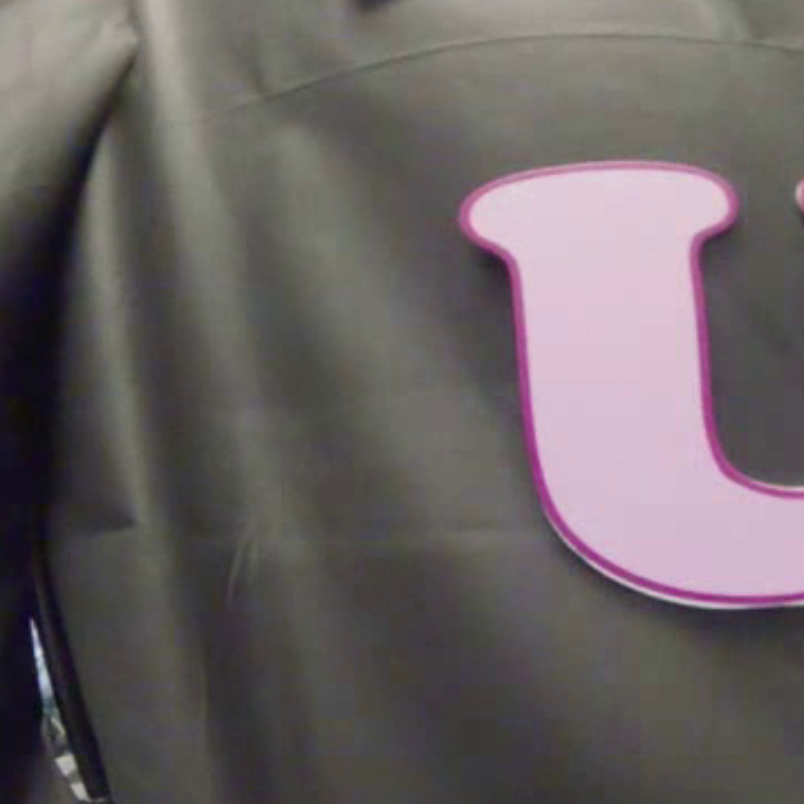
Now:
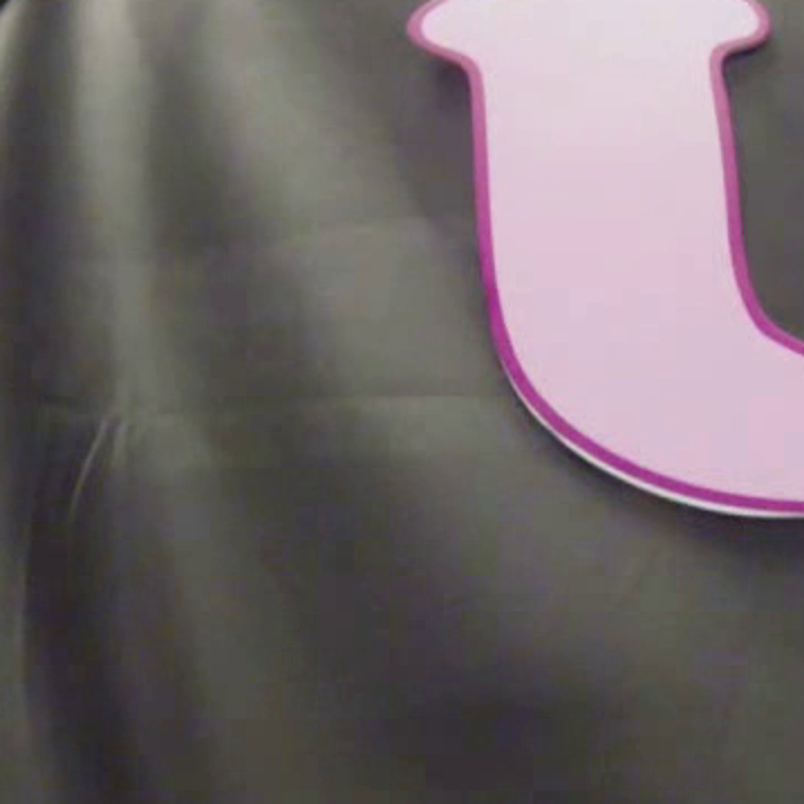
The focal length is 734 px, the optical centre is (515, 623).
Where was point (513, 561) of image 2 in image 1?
[555, 648]
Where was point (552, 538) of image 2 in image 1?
[582, 631]
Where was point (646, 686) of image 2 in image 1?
[653, 733]
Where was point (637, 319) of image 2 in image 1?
[637, 471]
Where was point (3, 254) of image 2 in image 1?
[147, 408]
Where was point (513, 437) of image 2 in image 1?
[552, 558]
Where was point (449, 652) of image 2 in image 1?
[510, 714]
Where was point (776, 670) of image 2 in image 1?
[747, 718]
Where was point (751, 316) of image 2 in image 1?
[718, 465]
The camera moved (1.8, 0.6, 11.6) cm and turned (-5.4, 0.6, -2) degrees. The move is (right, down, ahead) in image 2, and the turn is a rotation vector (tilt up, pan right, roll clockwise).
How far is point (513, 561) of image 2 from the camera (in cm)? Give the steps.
Match in image 1: (555, 648)
Lens distortion: too large to triangulate
Depth ~ 28.2 cm
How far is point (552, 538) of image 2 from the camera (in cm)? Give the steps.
Match in image 1: (582, 631)
Lens distortion: too large to triangulate
Depth ~ 27.9 cm
